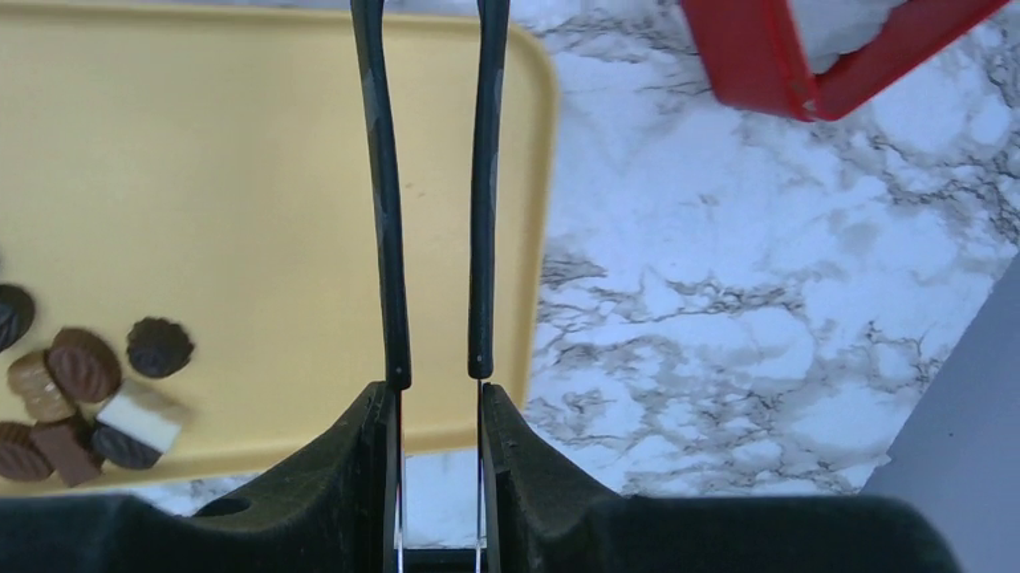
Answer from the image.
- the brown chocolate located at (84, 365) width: 1.3 inches
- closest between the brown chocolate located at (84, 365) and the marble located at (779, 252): the brown chocolate
